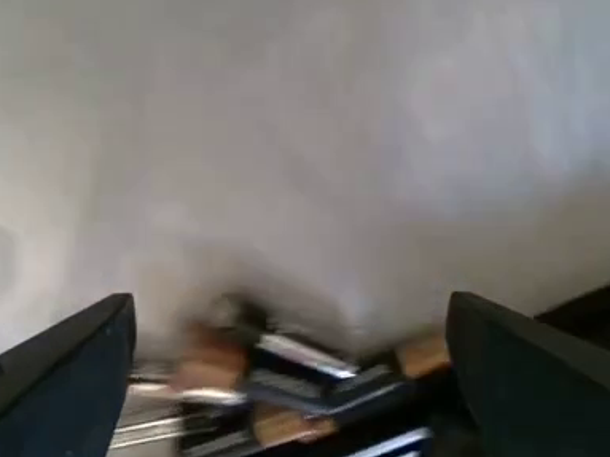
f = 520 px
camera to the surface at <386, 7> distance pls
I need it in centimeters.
around 10.2 cm
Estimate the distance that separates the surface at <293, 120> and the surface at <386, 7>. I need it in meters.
around 0.029 m
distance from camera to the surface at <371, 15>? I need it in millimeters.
around 102 mm
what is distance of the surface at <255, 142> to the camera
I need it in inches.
around 4.6 in
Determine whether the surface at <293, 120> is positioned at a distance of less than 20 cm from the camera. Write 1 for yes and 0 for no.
1
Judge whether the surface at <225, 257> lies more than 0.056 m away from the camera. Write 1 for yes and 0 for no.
1
